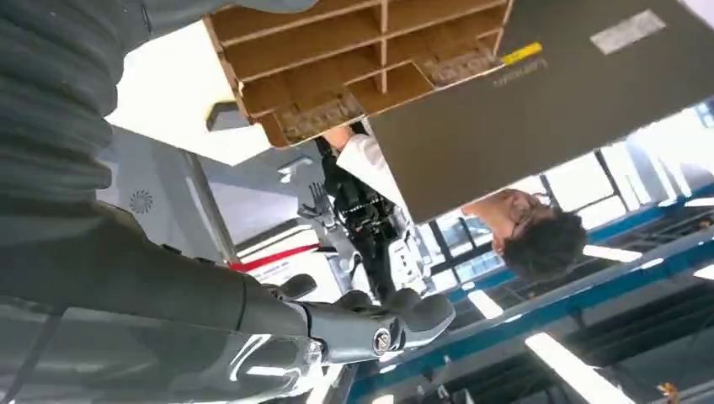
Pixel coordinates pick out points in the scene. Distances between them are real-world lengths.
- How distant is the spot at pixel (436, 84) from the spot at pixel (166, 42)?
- approx. 23.9 cm
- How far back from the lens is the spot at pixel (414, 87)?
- approx. 27.7 cm
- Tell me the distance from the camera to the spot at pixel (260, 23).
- approx. 19.6 cm
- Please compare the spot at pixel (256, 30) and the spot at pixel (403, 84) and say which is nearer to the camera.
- the spot at pixel (256, 30)
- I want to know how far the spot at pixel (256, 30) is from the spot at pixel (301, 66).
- approx. 5.5 cm
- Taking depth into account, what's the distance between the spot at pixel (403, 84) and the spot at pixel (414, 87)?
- approx. 0.9 cm
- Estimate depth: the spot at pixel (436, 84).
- approx. 24.2 cm
